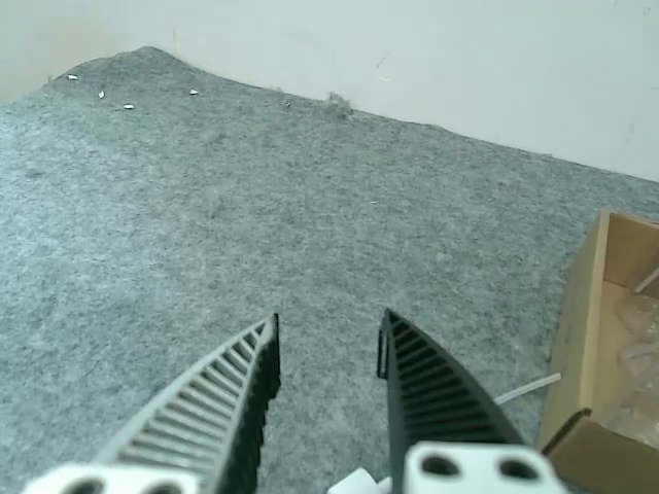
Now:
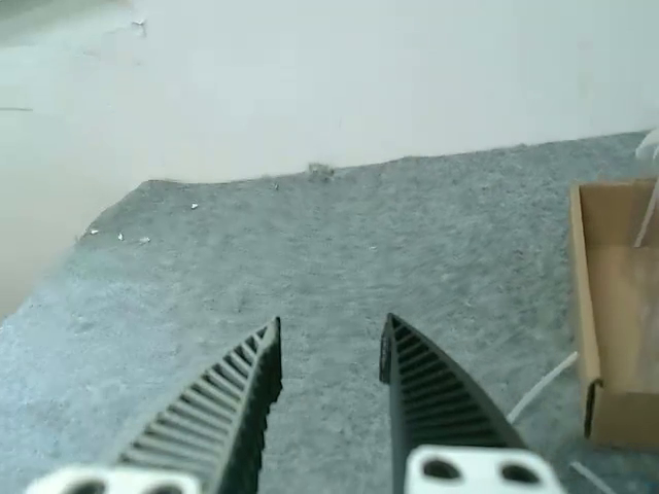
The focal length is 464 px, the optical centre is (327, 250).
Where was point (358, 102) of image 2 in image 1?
[401, 50]
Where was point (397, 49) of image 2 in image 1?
[464, 10]
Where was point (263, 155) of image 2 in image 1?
[278, 69]
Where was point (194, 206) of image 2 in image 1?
[193, 92]
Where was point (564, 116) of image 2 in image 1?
[594, 145]
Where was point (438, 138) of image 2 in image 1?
[464, 120]
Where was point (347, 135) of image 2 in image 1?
[375, 81]
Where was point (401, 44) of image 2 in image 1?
[470, 5]
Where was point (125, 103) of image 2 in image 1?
out of view
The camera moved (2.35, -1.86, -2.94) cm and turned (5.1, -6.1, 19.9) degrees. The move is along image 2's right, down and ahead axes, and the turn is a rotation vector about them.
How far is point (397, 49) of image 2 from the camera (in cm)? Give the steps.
In image 1: (464, 10)
Lens distortion: small
Corrected for the turn = (464, 10) rotated by (-5.1, 6.1, -19.9) degrees = (428, 14)
Parallax in y = 14 − 49 = -35 px
Pixels from centre = 14 − 250 = -236 px
Depth = (focal length × move down − pixels from centre × move ahead) / parallax = (464 × (-1.86) − (-236) × (-2.94)) / (-35) = (-863.04 − 693.84) / (-35) = -1556.88 / (-35) = 44.5 cm
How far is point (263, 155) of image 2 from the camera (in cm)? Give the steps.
In image 1: (278, 69)
Lens distortion: small
Corrected for the turn = (278, 69) rotated by (-5.1, 6.1, -19.9) degrees = (278, 134)
Parallax in y = 134 − 155 = -21 px
Pixels from centre = 134 − 250 = -116 px
Depth = (focal length × move down − pixels from centre × move ahead) / parallax = (464 × (-1.86) − (-116) × (-2.94)) / (-21) = (-863.04 − 341.04) / (-21) = -1204.08 / (-21) = 57.3 cm
